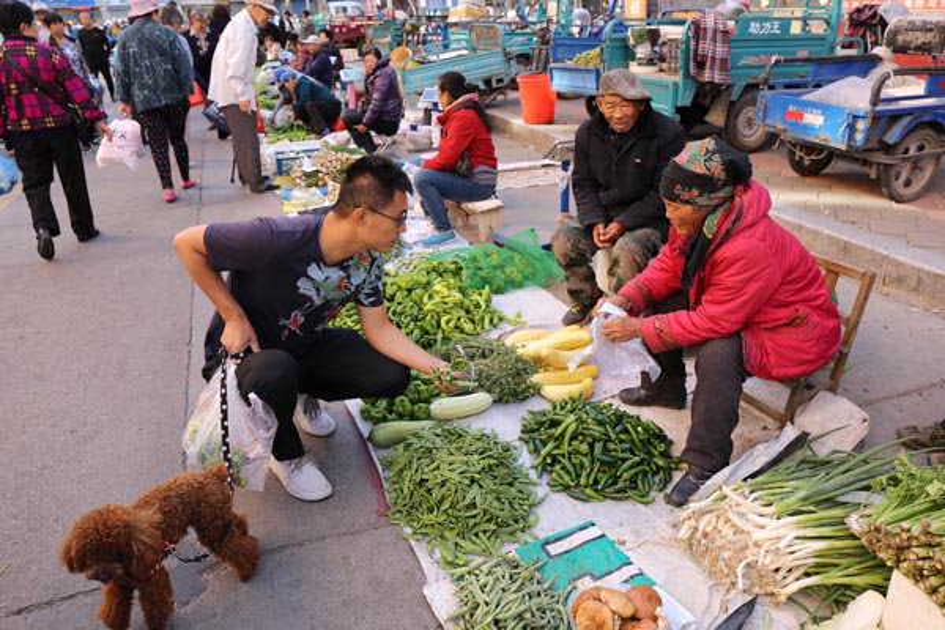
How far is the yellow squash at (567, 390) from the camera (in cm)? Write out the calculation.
Edges: (539, 392), (595, 384)
Real span ≈ 30.9 cm
Span in pixels = √((595 - 539)² + (392 - 384)²) = 57 px
Focal length ≈ 660 px
Distance from the camera = focal length × real span / span in pixels = 660 × 30.9 / 57 = 357.8 cm
